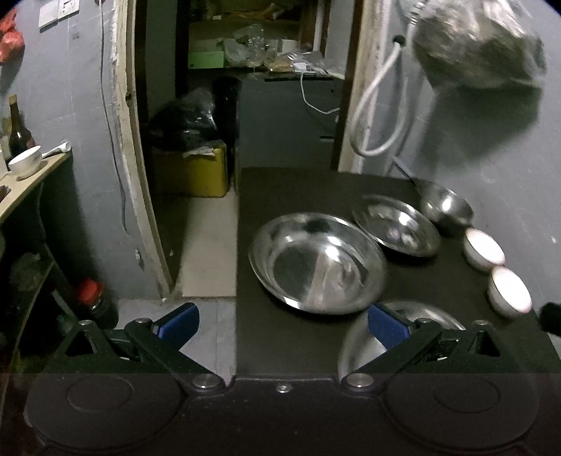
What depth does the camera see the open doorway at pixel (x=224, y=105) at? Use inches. 59.9 in
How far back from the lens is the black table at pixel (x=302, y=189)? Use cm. 48.5 cm
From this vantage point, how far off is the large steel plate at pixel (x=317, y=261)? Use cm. 34.1 cm
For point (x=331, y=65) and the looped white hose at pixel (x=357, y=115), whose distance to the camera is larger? Point (x=331, y=65)
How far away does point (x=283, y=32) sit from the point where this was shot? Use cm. 145.0 cm
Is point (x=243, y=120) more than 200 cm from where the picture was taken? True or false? False
